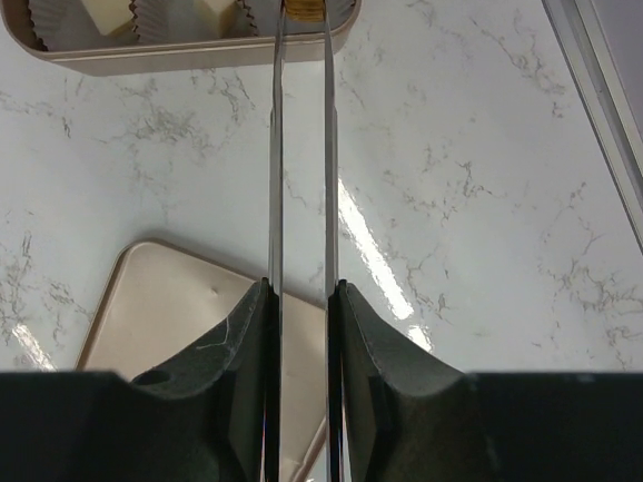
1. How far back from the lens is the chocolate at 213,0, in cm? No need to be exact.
Depth: 23 cm.
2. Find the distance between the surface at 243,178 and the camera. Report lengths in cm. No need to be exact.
Roughly 29 cm.
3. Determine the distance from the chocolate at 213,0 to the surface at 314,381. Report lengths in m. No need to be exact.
Best guess: 0.26 m.
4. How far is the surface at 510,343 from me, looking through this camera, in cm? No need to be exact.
The surface at 510,343 sits about 33 cm away.
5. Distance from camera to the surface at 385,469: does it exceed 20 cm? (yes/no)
No.
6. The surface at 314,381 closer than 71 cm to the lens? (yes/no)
Yes.
